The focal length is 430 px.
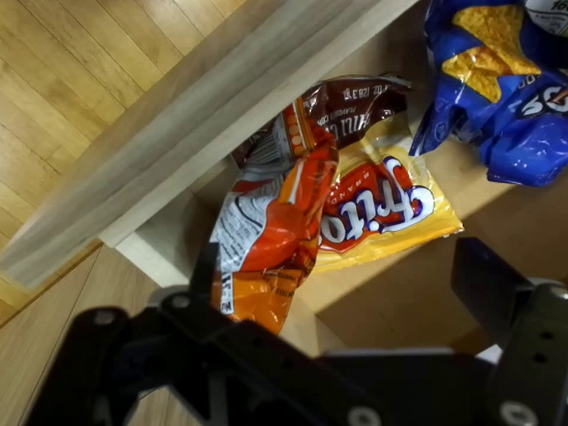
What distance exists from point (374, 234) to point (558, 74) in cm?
12.5

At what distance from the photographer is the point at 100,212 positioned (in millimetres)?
170

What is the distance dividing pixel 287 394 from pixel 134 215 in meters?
0.13

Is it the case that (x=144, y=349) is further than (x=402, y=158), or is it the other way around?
(x=402, y=158)

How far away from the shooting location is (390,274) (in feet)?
1.06

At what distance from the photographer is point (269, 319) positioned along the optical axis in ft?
0.70

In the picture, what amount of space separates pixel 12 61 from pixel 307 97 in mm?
863

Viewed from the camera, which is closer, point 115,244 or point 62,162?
point 115,244

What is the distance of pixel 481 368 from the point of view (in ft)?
0.31

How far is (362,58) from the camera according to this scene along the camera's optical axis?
24.9cm

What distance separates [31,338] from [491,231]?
830mm

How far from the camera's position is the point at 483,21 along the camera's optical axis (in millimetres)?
216

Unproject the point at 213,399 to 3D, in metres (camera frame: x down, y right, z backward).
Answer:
(0.043, -0.016, -0.098)

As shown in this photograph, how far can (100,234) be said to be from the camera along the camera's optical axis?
175mm

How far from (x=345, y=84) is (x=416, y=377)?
19.0 centimetres

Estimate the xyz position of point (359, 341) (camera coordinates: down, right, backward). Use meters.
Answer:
(0.101, 0.059, -0.348)

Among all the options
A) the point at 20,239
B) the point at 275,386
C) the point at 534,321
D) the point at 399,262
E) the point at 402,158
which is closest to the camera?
the point at 275,386

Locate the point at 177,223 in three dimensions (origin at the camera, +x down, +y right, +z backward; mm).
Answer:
(6, -59, -237)

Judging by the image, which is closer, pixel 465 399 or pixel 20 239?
pixel 465 399

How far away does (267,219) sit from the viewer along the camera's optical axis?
0.680 feet

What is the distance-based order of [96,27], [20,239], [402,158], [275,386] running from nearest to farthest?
[275,386] < [20,239] < [402,158] < [96,27]

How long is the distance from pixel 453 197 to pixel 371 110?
0.310 ft

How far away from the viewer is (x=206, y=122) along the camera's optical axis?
0.529ft
